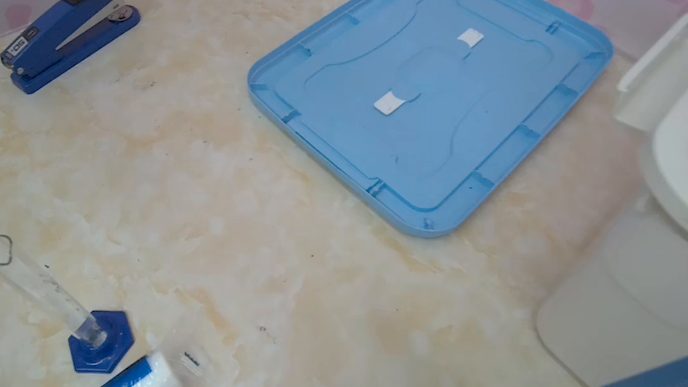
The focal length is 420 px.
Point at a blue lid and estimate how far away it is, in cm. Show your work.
Position in the image: (474, 94)
Edge pixels: (352, 0), (525, 155)
Span in pixels = √((525 − 352)² + (155 − 0)²) = 232 px
Physical span ≈ 25.1 cm
Distance from the camera = focal length × physical span ÷ span in pixels = 420 × 25.1 ÷ 232 = 45.4 cm
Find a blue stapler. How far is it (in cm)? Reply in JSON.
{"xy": [90, 15], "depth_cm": 44.7}
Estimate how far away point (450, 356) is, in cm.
29.0
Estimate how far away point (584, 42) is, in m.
0.46
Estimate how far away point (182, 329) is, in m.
0.30
